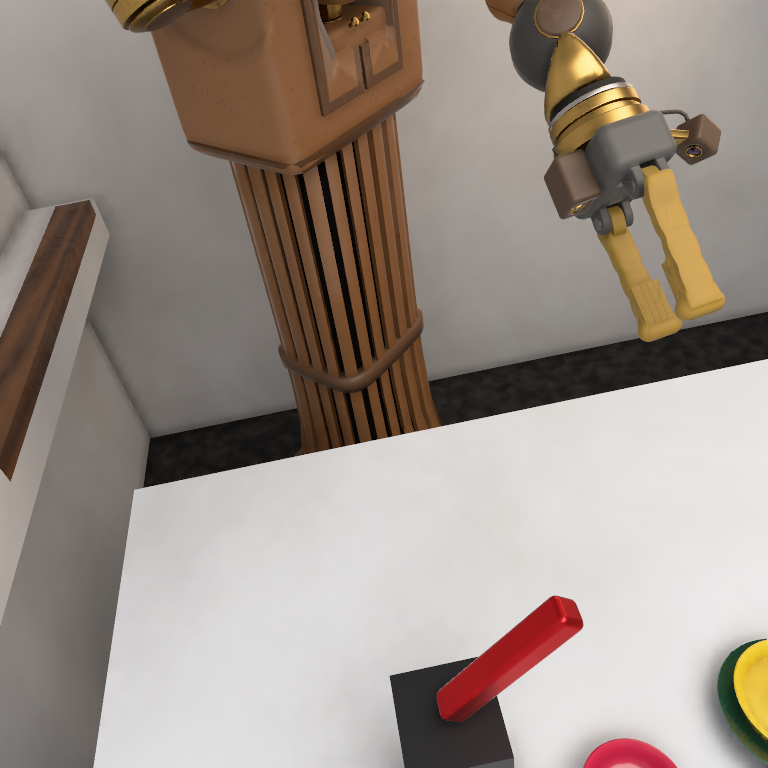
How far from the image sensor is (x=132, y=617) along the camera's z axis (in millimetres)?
931

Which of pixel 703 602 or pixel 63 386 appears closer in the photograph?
pixel 703 602

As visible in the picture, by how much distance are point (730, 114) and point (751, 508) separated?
1327mm

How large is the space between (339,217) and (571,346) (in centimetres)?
137.2

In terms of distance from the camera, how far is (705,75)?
1.761m

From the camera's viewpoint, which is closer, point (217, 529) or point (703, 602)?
point (703, 602)

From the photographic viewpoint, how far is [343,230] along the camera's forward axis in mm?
1122

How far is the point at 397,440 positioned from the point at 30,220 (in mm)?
1096

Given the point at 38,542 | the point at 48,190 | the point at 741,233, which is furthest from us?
the point at 741,233

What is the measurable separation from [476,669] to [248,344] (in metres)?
1.628

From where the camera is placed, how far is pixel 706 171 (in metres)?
1.941

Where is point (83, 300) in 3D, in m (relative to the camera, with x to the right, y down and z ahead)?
(-0.632, -0.176, 1.483)

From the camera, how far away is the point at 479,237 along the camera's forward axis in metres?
1.968

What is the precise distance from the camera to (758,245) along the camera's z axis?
2.135 meters

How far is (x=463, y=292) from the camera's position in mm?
2083

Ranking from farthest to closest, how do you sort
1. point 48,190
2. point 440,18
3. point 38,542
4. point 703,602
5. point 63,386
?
point 48,190 → point 440,18 → point 38,542 → point 63,386 → point 703,602

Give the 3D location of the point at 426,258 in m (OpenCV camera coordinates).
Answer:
(0.120, -0.353, 1.987)

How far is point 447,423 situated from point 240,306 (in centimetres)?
70.3

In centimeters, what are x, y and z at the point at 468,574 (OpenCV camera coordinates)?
(10.9, 24.6, 91.1)

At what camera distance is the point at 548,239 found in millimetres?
2007

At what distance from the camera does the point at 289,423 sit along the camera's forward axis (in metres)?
2.234

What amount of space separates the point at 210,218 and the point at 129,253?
9.29 inches

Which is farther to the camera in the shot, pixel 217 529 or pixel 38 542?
pixel 38 542
